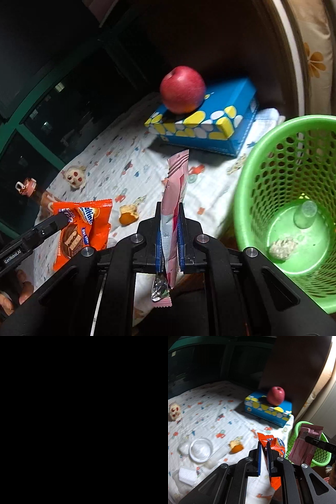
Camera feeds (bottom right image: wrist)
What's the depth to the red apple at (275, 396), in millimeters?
It's about 312 mm away.
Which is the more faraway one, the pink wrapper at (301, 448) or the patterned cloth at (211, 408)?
The patterned cloth sits farther back.
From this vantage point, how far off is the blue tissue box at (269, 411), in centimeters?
It's about 34.7 cm away.
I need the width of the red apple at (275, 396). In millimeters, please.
Something like 78 mm.
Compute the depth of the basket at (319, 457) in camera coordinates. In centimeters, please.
Looks like 34.5 cm.
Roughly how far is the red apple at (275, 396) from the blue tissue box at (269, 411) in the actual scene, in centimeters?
approx 7.2 cm
